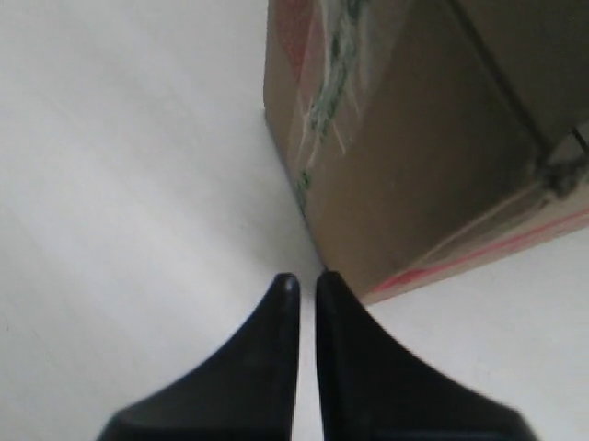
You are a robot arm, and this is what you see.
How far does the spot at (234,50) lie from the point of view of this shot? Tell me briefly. That's 286 mm.
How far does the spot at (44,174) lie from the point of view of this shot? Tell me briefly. That's 239 mm.
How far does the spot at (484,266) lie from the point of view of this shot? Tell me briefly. That's 262 mm.
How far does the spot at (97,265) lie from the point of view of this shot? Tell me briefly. That's 228 mm.
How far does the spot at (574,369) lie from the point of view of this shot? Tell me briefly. That's 249 mm.
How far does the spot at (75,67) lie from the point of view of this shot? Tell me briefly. That's 263 mm.
